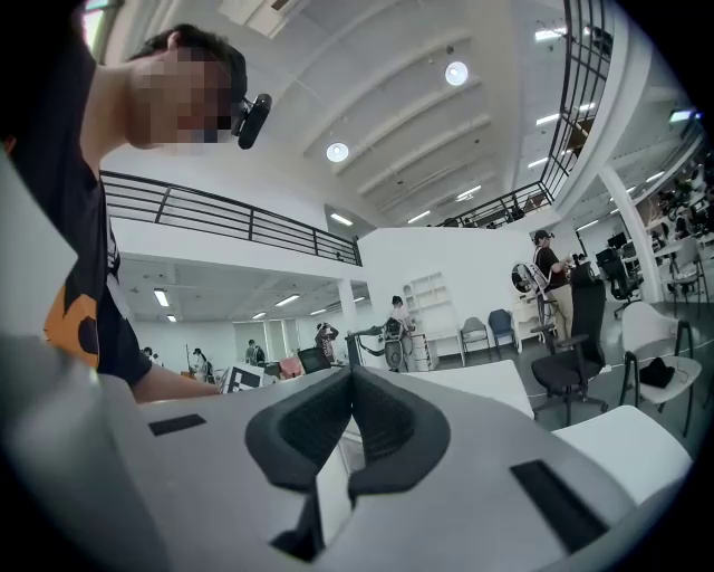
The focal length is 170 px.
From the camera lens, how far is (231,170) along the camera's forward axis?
2.71 metres

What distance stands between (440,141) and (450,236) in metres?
2.77

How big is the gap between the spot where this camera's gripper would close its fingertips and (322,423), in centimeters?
4.1

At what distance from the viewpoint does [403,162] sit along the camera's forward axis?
14.012 ft

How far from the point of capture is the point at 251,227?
281.1 cm

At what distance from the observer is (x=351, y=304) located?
3.89 metres

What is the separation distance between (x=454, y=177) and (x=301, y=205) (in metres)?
5.01

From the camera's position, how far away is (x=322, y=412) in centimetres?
7.4

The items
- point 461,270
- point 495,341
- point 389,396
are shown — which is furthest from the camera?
point 461,270

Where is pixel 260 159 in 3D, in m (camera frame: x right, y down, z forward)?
(-2.323, -3.058, 3.267)

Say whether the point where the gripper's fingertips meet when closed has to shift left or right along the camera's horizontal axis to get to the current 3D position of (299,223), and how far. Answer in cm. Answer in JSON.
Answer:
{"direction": "left", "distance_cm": 128.0}

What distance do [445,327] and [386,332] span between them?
1.53 m

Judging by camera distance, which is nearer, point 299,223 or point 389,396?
point 389,396

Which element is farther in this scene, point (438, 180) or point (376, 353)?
point (438, 180)

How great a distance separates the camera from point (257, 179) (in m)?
3.15

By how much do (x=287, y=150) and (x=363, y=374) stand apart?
226.95 inches

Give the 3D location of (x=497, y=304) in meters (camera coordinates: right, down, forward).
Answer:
(2.948, 0.433, 2.882)

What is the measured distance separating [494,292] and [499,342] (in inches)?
40.66

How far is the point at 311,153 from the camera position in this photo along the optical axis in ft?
13.44

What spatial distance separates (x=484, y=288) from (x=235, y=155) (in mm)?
6254

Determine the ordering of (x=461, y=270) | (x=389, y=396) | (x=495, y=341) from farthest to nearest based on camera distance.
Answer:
(x=461, y=270) → (x=495, y=341) → (x=389, y=396)

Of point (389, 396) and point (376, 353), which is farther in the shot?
point (376, 353)

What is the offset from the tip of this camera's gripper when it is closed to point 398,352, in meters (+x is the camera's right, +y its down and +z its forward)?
(0.751, 1.117, 2.590)

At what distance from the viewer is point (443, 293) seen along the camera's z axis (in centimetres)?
347.8

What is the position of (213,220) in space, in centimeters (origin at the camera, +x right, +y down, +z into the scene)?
(-242.7, -108.1, 229.4)

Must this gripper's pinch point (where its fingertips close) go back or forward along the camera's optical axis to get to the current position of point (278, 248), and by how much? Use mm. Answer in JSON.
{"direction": "forward", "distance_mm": 2857}

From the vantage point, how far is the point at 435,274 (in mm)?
3600
